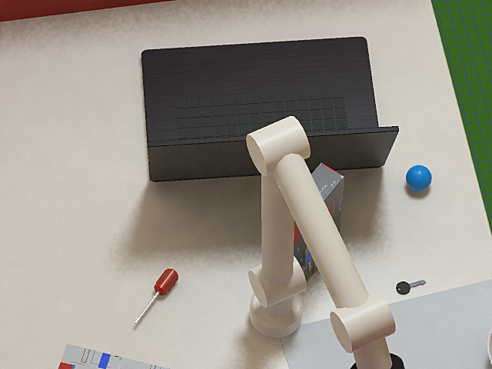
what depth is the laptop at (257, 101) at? The laptop at (257, 101) has a depth from the camera of 3.30 metres.
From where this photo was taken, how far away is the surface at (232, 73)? The surface at (232, 73) sits 3.33 metres from the camera.
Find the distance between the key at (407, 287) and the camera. Measured from the camera, the key at (407, 287) is 3.13 metres away.
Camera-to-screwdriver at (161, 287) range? Relative to the camera, the screwdriver at (161, 287) sits at a depth of 3.11 metres.
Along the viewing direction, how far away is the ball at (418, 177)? The estimated depth of the ball at (418, 177) from the camera is 3.20 metres.
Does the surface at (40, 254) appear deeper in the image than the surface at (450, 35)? no
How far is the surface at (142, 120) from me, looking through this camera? Looking through the camera, the surface at (142, 120) is about 3.29 metres away.
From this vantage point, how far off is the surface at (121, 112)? The surface at (121, 112) is at a depth of 3.30 metres.
